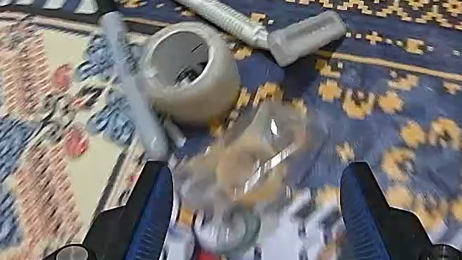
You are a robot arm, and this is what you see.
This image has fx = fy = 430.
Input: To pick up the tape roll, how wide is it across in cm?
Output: 3.6
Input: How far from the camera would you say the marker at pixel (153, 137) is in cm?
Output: 17.0
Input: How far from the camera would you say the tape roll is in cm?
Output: 16.9
